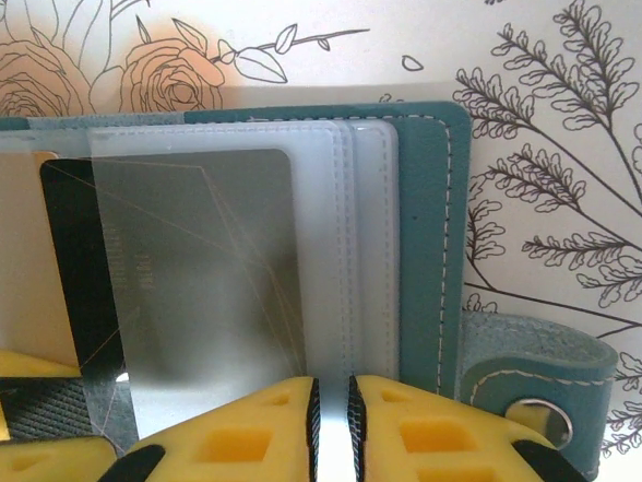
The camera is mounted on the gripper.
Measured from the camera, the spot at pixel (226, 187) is 0.085 meters away.
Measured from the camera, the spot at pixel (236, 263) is 0.089 meters away.
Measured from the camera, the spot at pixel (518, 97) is 0.075 meters away.
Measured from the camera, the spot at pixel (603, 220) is 0.077 meters away.
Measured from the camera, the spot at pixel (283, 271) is 0.087 meters away.
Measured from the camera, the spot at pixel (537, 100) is 0.075 meters away.
